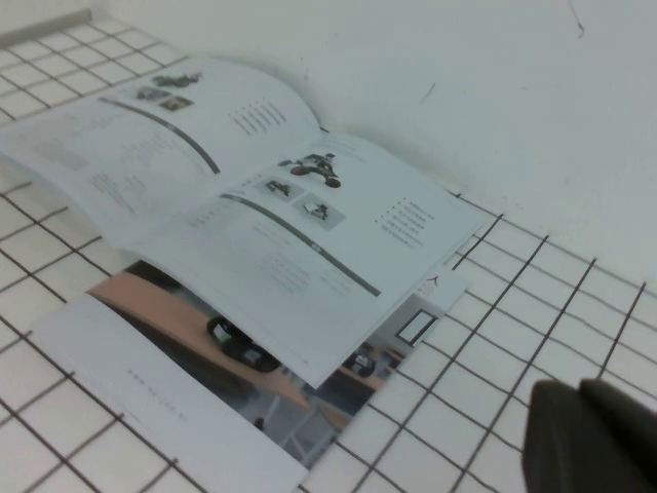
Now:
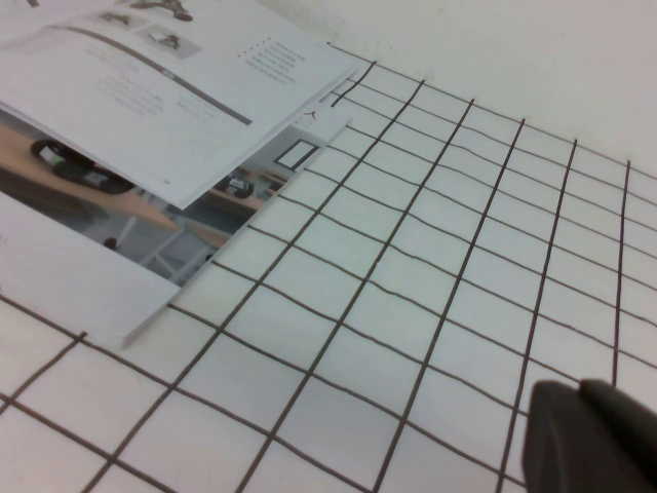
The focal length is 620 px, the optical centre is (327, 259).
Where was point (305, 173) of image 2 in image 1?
[422, 346]
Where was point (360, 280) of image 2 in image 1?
[460, 470]
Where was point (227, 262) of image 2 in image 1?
[348, 443]
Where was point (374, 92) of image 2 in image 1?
[496, 250]
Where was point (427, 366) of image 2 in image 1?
out of view
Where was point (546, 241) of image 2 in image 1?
hidden
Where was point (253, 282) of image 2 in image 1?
[367, 467]
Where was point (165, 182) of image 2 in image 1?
[305, 360]
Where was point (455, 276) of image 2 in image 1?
hidden
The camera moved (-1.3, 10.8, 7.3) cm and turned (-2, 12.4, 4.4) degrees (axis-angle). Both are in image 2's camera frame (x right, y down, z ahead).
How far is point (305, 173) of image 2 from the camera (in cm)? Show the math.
Same point in image 1: (422, 346)
Lens distortion: small
Corrected for the turn = (422, 346) rotated by (2, -12.4, -4.4) degrees = (293, 321)
Parallax in y = 321 − 173 = 148 px
Pixels from centre = 321 − 259 = 62 px
Depth = (focal length × move down − pixels from centre × move ahead) ÷ parallax = (620 × 10.8 − 62 × 7.3) ÷ 148 = (6696 − 452.6) ÷ 148 = 6243.4 ÷ 148 = 42.2 cm
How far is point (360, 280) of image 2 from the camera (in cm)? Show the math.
Same point in image 1: (460, 470)
Lens distortion: small
Corrected for the turn = (460, 470) rotated by (2, -12.4, -4.4) degrees = (338, 436)
Parallax in y = 436 − 280 = 156 px
Pixels from centre = 436 − 259 = 177 px
Depth = (focal length × move down − pixels from centre × move ahead) ÷ parallax = (620 × 10.8 − 177 × 7.3) ÷ 156 = (6696 − 1292.1) ÷ 156 = 5403.9 ÷ 156 = 34.6 cm
